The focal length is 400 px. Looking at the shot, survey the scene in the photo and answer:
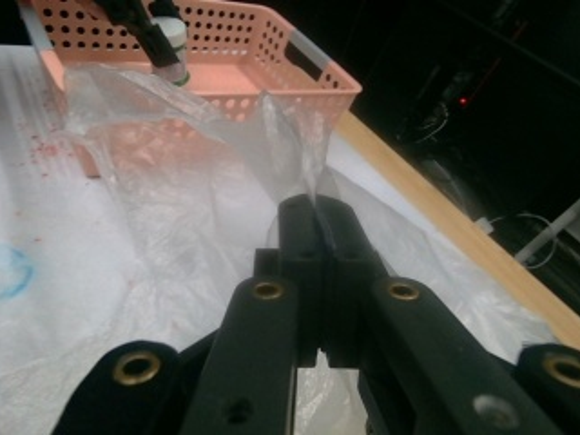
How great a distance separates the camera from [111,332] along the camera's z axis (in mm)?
241

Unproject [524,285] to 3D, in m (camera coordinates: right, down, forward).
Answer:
(0.260, 0.075, 0.442)

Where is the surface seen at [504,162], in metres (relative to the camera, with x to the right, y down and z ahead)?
(0.924, -0.238, 1.712)

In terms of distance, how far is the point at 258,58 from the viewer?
1.786 ft

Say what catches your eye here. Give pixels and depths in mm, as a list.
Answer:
- small white bottle (174,40): 382 mm

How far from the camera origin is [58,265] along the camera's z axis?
0.858 ft

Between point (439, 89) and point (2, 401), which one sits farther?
point (439, 89)

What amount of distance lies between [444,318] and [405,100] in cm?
170.1

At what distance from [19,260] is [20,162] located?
4.01 inches

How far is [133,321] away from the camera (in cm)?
25.1

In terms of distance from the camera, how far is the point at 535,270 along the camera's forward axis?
162.2 centimetres

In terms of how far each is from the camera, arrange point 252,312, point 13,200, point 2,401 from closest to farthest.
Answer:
1. point 252,312
2. point 2,401
3. point 13,200

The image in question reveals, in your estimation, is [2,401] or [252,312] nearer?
[252,312]

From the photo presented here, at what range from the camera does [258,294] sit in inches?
2.88

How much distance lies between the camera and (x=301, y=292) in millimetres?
81

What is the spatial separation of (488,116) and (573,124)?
0.417 metres

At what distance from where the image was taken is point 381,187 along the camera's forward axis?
457 millimetres

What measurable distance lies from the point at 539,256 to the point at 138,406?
1.758 meters
